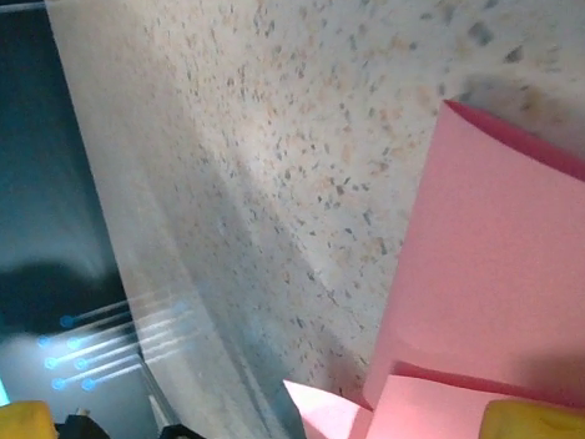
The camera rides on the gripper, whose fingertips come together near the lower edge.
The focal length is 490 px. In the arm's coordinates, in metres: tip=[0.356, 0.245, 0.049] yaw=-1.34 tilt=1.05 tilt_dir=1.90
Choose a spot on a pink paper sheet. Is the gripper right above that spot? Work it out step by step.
Pink paper sheet: at (524, 294)
Going straight down, the gripper lands at: (444, 339)
Offset right in the image ≈ 0.014 m
Offset up in the image ≈ 0.022 m
Image right, in the arm's axes = (cos(yaw), sin(yaw)) = (cos(-1.34), sin(-1.34)) = (0.229, -0.973)
Image up, in the arm's axes = (-sin(yaw), cos(yaw)) = (0.973, 0.229)
Move = offset right · image right + offset up · image up = 0.014 · (0.229, -0.973) + 0.022 · (0.973, 0.229) = (0.025, -0.009) m
Goal = tip + move = (0.356, 0.245) + (0.025, -0.009) = (0.381, 0.236) m
Length of the move = √(0.025² + (-0.009)²) = 0.027 m
Lined up (within 0.02 m)? 0.027 ≥ 0.02, so no
